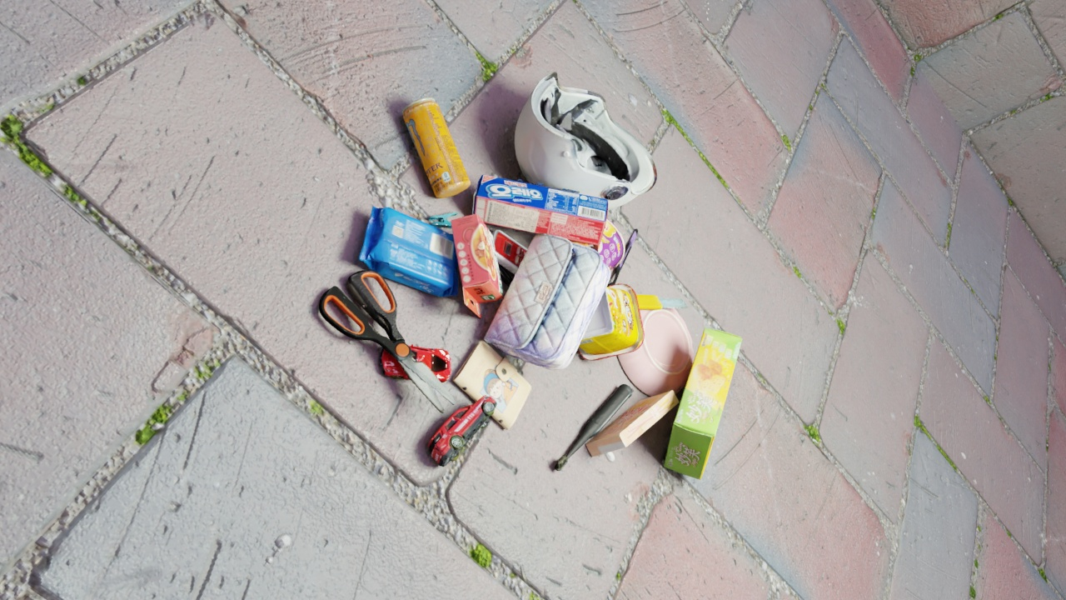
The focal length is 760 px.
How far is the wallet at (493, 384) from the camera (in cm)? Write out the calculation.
Edges: (467, 358), (522, 408)
Actual size ≈ 11.0 cm
Size in the image = √((522 − 467)² + (408 − 358)²) = 74 px
Depth = focal length × actual size ÷ size in the image = 760 × 11.0 ÷ 74 = 113.0 cm
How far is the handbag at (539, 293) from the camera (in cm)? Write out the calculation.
Edges: (579, 244), (524, 361)
Actual size ≈ 19.3 cm
Size in the image = √((579 − 524)² + (361 − 244)²) = 129 px
Depth = focal length × actual size ÷ size in the image = 760 × 19.3 ÷ 129 = 113.7 cm
